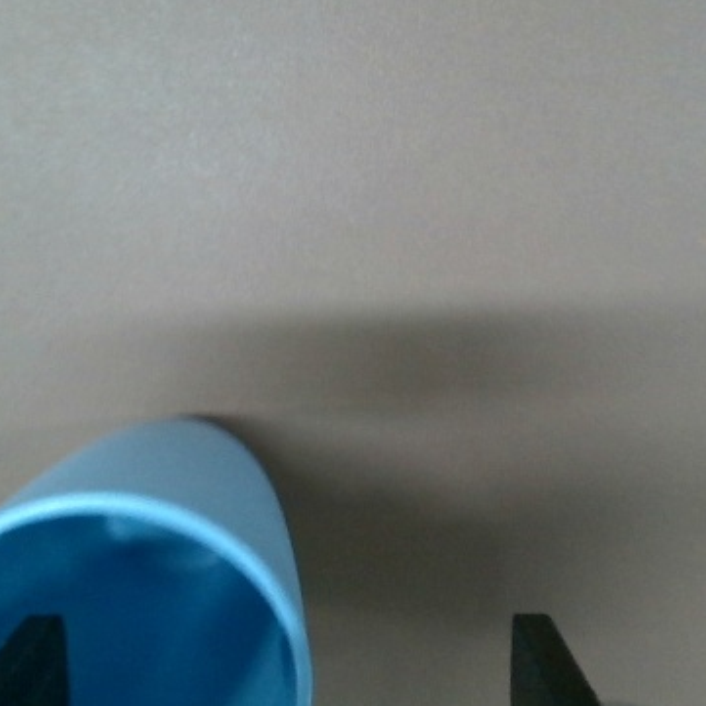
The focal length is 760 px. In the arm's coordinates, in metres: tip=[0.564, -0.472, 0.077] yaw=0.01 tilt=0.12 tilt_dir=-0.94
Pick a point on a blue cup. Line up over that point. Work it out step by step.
Blue cup: at (130, 632)
Where the gripper would land: (291, 631)
Gap right in the picture ≈ -0.044 m
Gap up in the picture ≈ -0.023 m
Picture right, in the arm's axes = (cos(yaw), sin(yaw)) = (cos(0.01), sin(0.01)) = (1.000, 0.010)
Picture up, in the arm's axes = (-sin(yaw), cos(yaw)) = (-0.010, 1.000)
Move = gap right × picture right + gap up × picture up = -0.044 × (1.000, 0.010) + (-0.023) × (-0.010, 1.000) = (-0.044, -0.023) m
Target = tip + move = (0.564, -0.472) + (-0.044, -0.023) = (0.520, -0.495) m
Length of the move = √((-0.044)² + (-0.023)²) = 0.050 m
Lined up already (within 0.02 m)? 0.050 ≥ 0.02, so no
